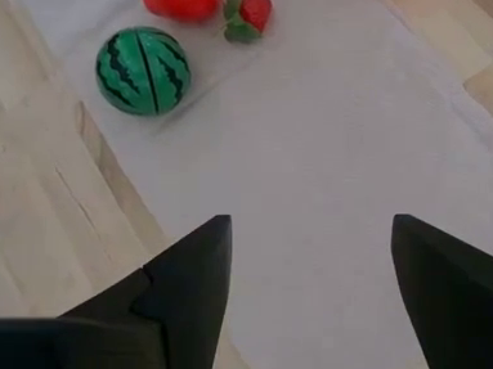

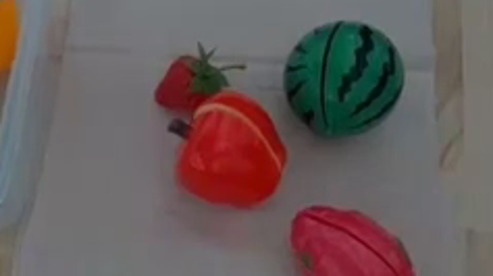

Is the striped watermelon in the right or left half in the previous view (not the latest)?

left

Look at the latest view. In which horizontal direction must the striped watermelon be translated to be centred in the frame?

left

